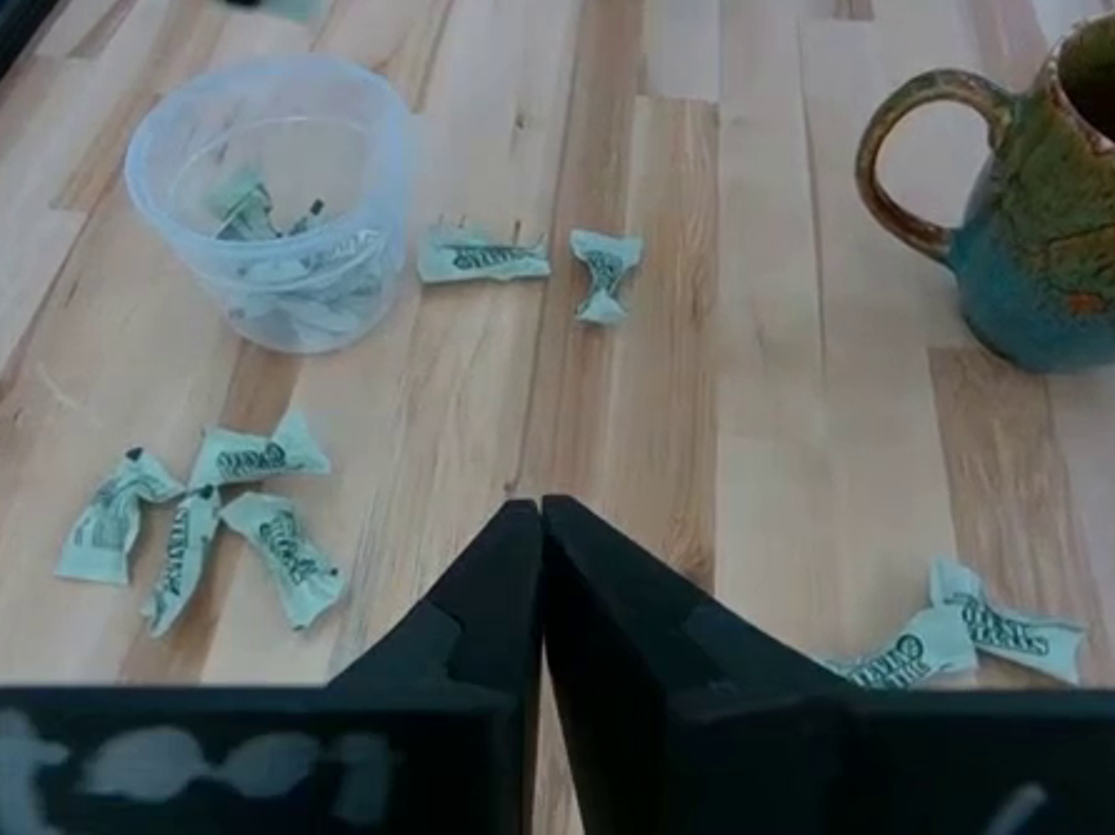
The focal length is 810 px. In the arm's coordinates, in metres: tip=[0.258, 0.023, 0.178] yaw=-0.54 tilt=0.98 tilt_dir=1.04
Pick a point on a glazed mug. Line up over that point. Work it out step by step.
Glazed mug: pixel (1103, 251)
Going straight down, the gripper lands at: (517, 789)
Error right in the image ≈ 0.193 m
Error up in the image ≈ 0.143 m
Image right, in the arm's axes = (cos(yaw), sin(yaw)) = (cos(-0.54), sin(-0.54)) = (0.858, -0.514)
Image up, in the arm's axes = (-sin(yaw), cos(yaw)) = (0.514, 0.858)
Move = error right * image right + error up * image up = 0.193 * (0.858, -0.514) + 0.143 * (0.514, 0.858) = (0.239, 0.023) m
Goal = tip + move = (0.258, 0.023) + (0.239, 0.023) = (0.497, 0.046) m
Length of the move = sqrt(0.239^2 + 0.023^2) = 0.240 m
Lined up to begin with (within 0.02 m)? 0.240 >= 0.02, so no
